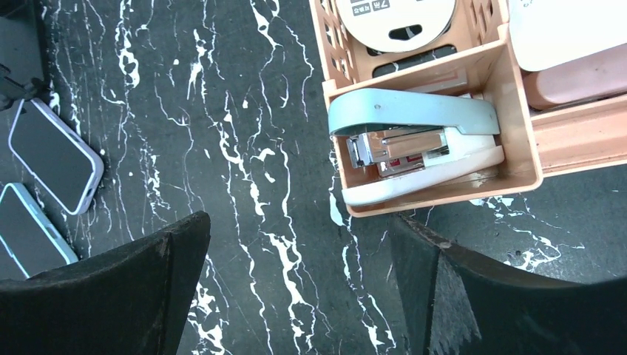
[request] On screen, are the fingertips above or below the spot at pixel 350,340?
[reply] In the photo, the fingertips are above the spot at pixel 350,340.
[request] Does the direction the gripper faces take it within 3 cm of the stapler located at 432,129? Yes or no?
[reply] no
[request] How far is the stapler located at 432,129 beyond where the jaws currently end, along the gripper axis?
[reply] Measured along the approach axis, the fingertips are short of the stapler located at 432,129 by 4.2 cm.
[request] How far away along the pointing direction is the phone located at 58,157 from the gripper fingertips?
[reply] Measured along the approach axis, the fingertips are short of the phone located at 58,157 by 17.3 cm.
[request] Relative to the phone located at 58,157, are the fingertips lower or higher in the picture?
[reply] In the picture, the fingertips appear lower than the phone located at 58,157.
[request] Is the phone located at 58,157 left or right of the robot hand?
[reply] To line up with the phone located at 58,157, the gripper must shift left.
